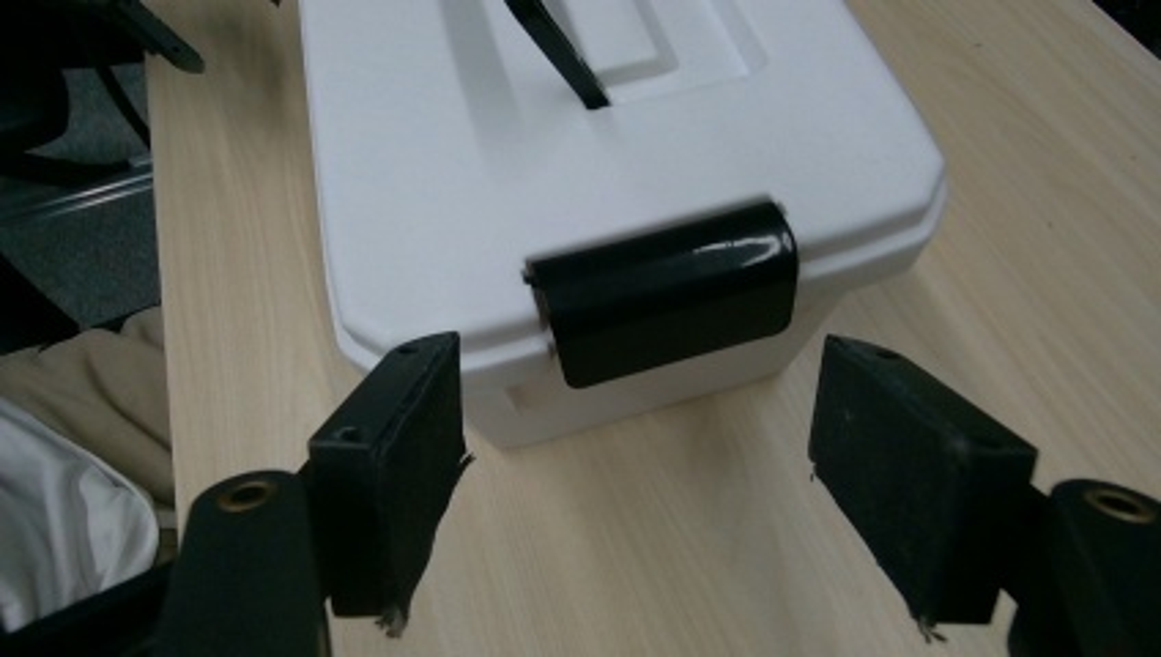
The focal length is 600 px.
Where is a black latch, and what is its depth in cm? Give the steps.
Location: (658, 297)
Edge pixels: (552, 326), (798, 262)
Apparent span = √((798 - 552)² + (326 - 262)²) = 254 px
Physical span ≈ 6.6 cm
Depth = focal length · physical span / apparent span = 600 · 6.6 / 254 = 15.6 cm
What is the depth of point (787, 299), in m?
0.16
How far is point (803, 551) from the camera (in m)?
0.26
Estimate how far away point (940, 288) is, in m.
0.31
